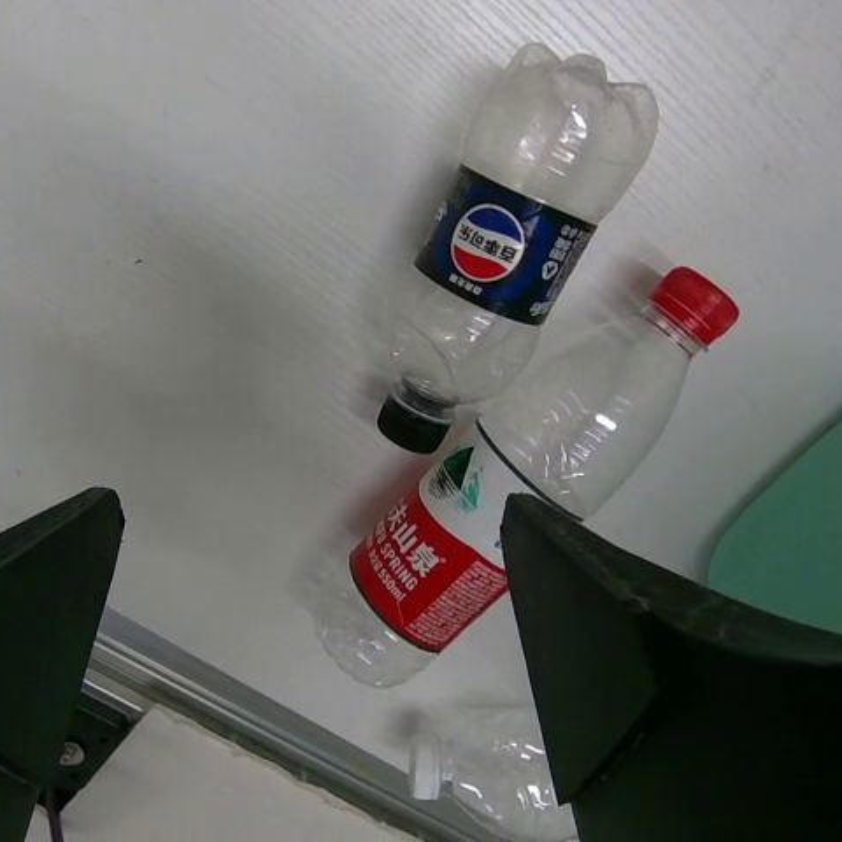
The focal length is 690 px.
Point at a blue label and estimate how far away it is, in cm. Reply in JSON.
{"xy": [504, 249], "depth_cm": 24.1}
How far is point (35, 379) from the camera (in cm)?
32.5
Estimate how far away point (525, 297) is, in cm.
24.9
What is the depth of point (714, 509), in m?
0.344
